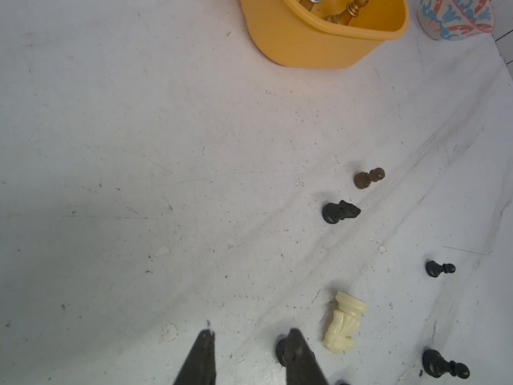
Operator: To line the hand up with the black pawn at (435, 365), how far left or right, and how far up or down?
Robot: right by 6.6 in and down by 6.1 in
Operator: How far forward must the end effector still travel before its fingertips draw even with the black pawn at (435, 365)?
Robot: 3.4 in
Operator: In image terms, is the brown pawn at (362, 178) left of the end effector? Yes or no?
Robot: no
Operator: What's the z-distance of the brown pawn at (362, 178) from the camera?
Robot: 10.4 in
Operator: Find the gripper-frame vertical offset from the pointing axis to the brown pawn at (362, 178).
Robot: down by 1.0 in
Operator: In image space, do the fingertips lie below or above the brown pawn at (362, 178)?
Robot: below
